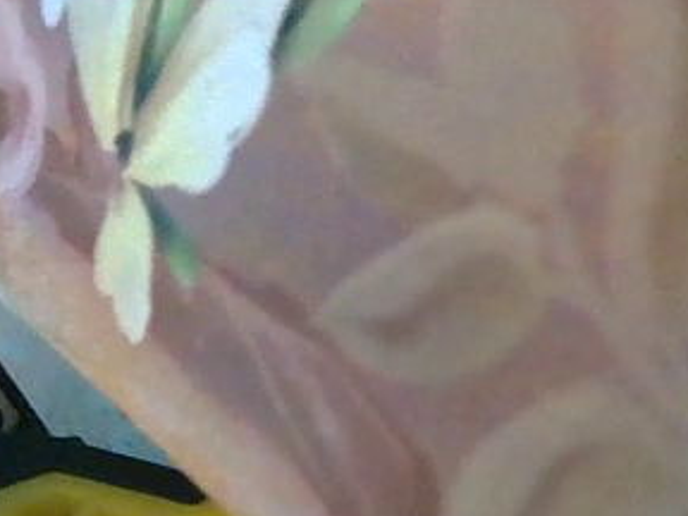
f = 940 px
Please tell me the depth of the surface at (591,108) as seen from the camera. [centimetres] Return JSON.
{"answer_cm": 6.1}
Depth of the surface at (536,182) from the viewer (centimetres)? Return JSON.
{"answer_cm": 6.3}
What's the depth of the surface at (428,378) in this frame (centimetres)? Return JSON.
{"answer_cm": 6.7}
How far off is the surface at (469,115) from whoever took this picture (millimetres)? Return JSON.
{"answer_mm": 67}
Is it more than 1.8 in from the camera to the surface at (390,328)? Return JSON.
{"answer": true}
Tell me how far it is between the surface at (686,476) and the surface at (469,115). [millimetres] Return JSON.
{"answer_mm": 29}
